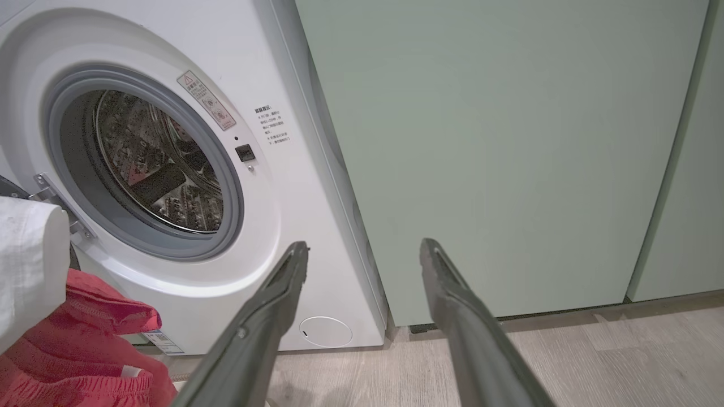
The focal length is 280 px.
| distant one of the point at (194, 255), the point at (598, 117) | point at (194, 255) |
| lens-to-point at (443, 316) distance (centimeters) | 8.3 |
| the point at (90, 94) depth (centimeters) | 41.2 |
